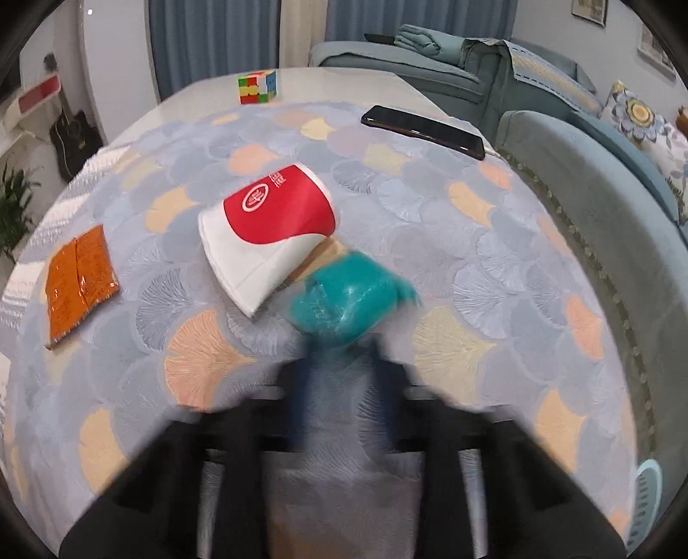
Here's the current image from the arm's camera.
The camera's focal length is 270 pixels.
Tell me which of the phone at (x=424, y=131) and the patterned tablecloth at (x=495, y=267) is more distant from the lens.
The phone.
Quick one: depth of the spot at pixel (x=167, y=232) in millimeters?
170 mm.
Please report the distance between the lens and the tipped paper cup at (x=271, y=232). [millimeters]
133 mm.
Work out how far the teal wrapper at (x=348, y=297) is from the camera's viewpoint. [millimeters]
117 mm.
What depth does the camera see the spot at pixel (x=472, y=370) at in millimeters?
124 mm.
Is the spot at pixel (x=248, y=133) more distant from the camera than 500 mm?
Nope.
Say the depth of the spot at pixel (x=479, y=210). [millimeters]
206 mm.
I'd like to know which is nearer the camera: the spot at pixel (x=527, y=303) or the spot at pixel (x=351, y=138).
The spot at pixel (x=527, y=303).
